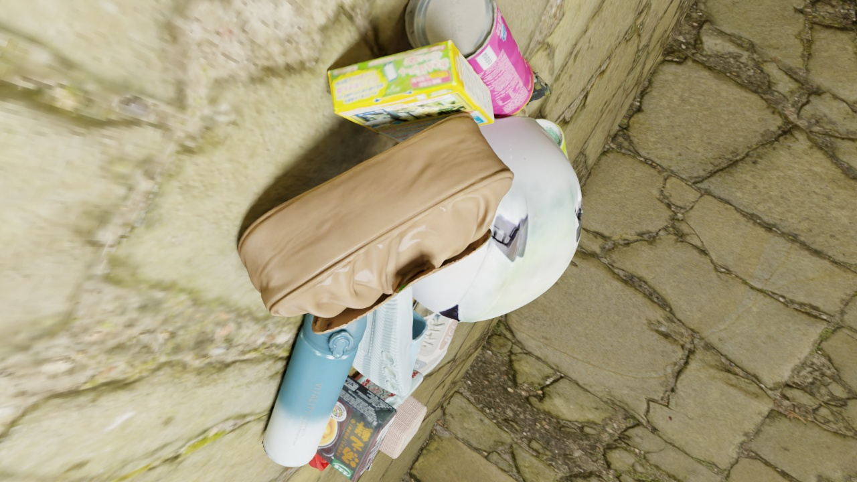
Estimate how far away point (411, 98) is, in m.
0.444
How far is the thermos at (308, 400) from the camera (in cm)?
65.3
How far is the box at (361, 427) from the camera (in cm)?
90.8
